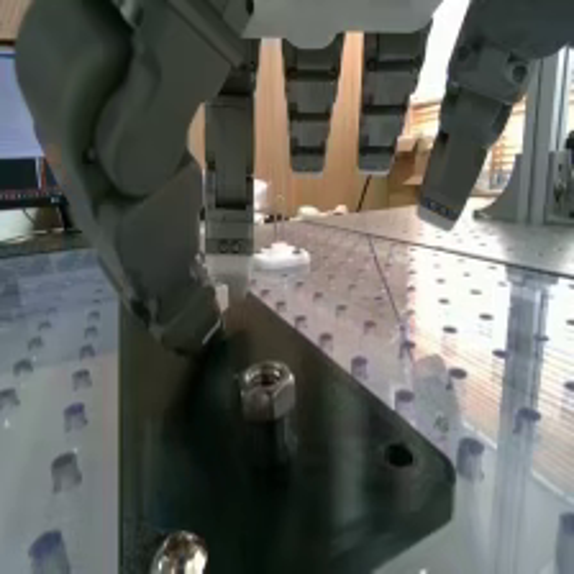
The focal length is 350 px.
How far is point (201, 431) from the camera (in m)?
0.092
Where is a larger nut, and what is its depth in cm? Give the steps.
Position in the image: (267, 390)
Endpoints: (242, 392), (293, 392)
Apparent size = 293 - 242 = 51 px
True size: about 1.2 cm
Distance from the camera = focal length * true size / apparent size = 350 * 1.2 / 51 = 8.2 cm
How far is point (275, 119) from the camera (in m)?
2.670
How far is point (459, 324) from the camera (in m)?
0.161
